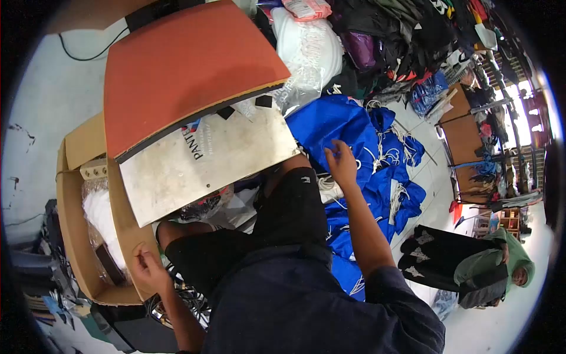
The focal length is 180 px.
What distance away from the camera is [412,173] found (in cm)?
142.9

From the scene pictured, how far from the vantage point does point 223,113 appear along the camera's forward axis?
41.7 centimetres

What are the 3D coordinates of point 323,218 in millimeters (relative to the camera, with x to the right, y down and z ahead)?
(130, 101, 537)

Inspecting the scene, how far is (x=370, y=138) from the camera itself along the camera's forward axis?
67.7 centimetres

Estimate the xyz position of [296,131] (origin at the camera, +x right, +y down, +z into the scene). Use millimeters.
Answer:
(54, -192, 621)

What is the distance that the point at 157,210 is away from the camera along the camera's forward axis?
0.36m

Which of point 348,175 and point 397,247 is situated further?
point 397,247

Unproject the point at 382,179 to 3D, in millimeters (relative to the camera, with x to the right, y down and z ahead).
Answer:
(692, -41, 1111)

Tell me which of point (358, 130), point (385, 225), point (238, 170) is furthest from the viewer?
point (385, 225)

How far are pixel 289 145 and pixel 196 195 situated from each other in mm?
259

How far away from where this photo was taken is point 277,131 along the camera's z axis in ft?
1.48

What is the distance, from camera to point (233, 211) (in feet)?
3.40

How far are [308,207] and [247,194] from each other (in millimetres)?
549

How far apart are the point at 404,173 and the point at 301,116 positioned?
4.078 ft

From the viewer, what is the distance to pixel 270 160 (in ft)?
1.46

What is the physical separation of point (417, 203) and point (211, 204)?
1.76 meters

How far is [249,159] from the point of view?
1.412 ft

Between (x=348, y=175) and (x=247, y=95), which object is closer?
(x=247, y=95)

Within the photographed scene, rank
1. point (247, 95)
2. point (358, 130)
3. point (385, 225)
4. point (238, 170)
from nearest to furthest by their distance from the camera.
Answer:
1. point (247, 95)
2. point (238, 170)
3. point (358, 130)
4. point (385, 225)

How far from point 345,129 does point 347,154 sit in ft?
0.69

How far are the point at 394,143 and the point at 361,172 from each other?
0.87 meters

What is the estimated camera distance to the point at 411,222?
1375 millimetres
